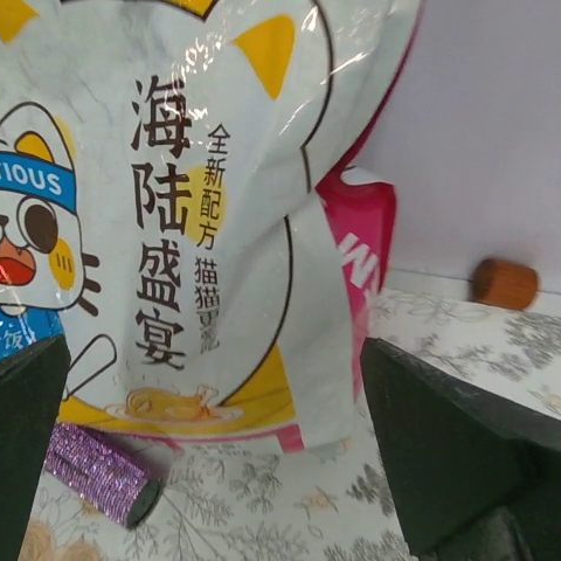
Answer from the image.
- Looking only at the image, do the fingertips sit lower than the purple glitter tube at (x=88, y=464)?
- no
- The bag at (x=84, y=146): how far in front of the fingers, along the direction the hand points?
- about 0.079m
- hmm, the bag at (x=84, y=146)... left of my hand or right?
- left
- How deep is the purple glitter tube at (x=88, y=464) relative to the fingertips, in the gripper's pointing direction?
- about 0.030m
